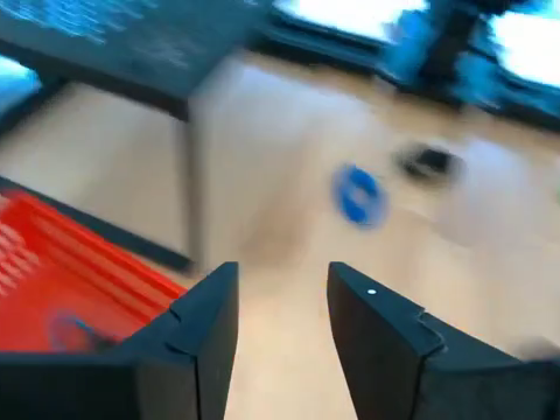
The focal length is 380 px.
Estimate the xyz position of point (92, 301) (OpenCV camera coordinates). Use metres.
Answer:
(-0.128, 0.062, 0.246)

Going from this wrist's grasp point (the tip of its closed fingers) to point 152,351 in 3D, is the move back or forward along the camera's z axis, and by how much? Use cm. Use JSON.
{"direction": "back", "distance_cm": 5.5}

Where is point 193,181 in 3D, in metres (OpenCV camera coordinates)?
(-0.049, -0.016, 0.208)

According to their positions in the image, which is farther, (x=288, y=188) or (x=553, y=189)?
(x=553, y=189)

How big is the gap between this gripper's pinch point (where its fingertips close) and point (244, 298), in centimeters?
16.5

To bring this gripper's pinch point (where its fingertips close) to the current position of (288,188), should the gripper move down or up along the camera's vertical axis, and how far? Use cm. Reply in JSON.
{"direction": "up", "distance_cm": 3.9}

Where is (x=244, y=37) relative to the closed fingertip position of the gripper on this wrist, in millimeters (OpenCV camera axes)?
(-19, -109, 84)

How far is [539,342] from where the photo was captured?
0.920 feet

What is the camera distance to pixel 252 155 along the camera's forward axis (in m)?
0.36

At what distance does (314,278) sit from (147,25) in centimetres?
19.9

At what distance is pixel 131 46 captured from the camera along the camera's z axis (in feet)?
0.57

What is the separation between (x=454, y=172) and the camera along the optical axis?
1.254ft

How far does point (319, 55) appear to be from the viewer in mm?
467

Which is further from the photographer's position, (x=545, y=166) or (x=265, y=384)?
(x=545, y=166)

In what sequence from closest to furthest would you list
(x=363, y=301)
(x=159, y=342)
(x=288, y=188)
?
(x=159, y=342) < (x=363, y=301) < (x=288, y=188)

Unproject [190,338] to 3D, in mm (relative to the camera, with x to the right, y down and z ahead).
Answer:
(-15, 21, 61)

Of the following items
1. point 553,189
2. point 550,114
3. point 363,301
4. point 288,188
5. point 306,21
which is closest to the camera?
point 363,301

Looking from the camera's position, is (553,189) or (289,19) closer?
(553,189)

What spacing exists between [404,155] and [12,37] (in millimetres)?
331

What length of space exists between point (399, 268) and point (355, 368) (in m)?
0.23

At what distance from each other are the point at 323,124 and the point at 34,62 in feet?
0.94

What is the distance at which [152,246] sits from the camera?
27.9 centimetres

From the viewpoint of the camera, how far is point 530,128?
44.5cm

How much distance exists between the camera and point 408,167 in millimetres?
374

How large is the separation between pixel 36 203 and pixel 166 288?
10.3 centimetres

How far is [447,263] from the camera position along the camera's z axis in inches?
12.30

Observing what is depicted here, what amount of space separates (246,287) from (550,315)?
22.7 cm
